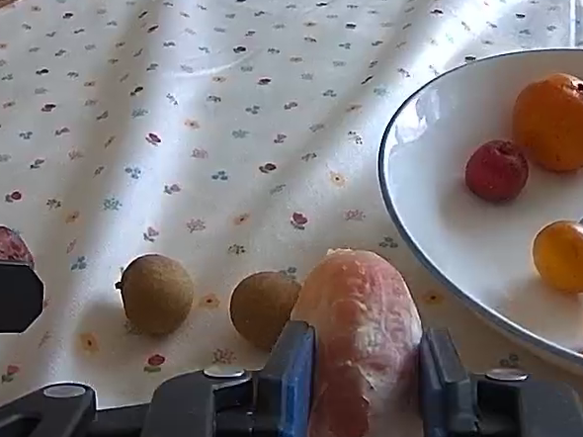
How far away from the viewer does the red fruit @ [496, 173] sit, in cm? Reply in plain English.
=> I'd estimate 29.7 centimetres.
How far away does the small brown fruit @ [265, 298] sit from the point where this was shot, in cm? Reply in plain English.
=> Roughly 23.6 centimetres.
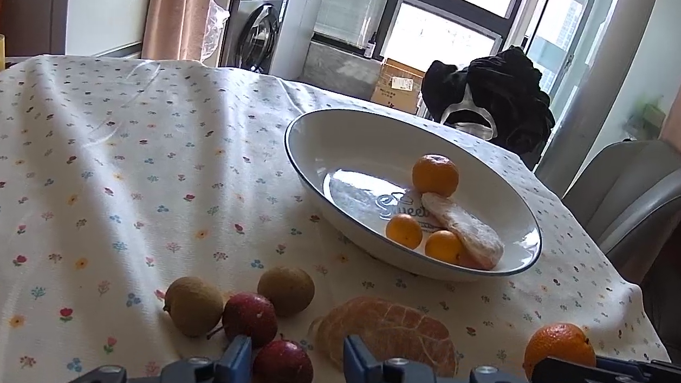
How far away from the viewer does the white bowl @ [353, 159] sit, in cm? Reply in plain English.
=> I'd estimate 33.4 centimetres.
How far away does the kiwi @ [194, 303] sit from the point where this was shot, in cm? Reply in plain English.
=> Roughly 17.1 centimetres.
